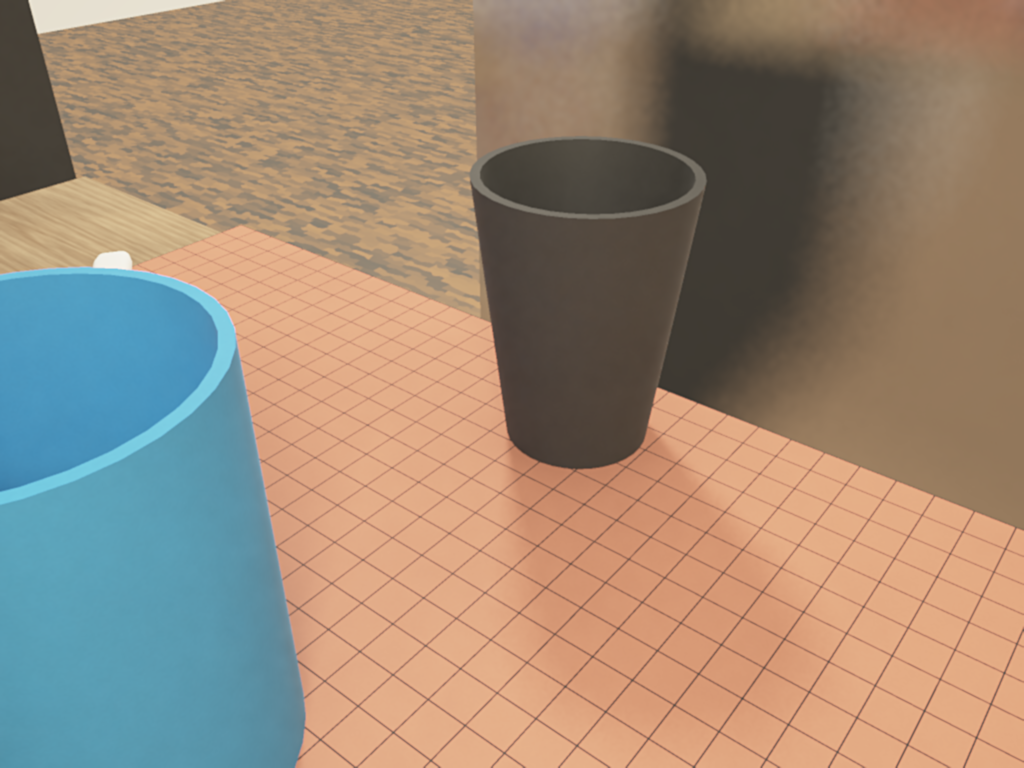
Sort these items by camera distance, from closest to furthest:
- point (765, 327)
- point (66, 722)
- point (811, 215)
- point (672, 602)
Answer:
point (66, 722) → point (672, 602) → point (811, 215) → point (765, 327)

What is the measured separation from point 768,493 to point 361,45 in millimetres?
4142

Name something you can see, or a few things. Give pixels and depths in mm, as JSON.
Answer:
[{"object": "cup", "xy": [583, 286], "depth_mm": 252}]

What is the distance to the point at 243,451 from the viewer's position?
0.165 metres

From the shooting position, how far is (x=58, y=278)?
188mm

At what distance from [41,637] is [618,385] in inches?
6.93

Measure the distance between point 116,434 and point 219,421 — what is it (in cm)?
6.9

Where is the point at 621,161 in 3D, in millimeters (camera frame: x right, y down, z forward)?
(35, -71, 294)

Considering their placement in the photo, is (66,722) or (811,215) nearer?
(66,722)

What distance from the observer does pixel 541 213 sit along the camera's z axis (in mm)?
242

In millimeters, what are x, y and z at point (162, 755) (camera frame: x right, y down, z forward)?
(-63, 67, 165)

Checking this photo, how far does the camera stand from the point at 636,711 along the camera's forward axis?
0.219 metres

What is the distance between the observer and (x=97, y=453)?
0.212 meters

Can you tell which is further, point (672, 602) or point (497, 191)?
point (497, 191)

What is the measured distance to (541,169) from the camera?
0.296 meters

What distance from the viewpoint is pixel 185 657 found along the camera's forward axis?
160 mm

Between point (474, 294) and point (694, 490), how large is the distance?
1776 millimetres

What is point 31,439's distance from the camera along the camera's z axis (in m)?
0.204
